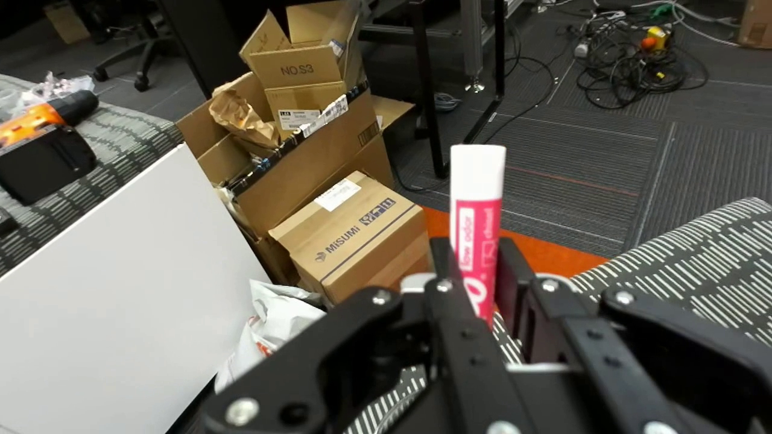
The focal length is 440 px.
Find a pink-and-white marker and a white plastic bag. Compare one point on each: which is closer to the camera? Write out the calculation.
Pink-and-white marker: at (478, 160), depth ~ 14.7 cm
White plastic bag: at (285, 315), depth ~ 77.8 cm
Depths: 14.7 < 77.8
Closer: pink-and-white marker
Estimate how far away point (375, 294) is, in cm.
11.9
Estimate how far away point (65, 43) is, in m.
2.908
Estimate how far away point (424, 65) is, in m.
1.129
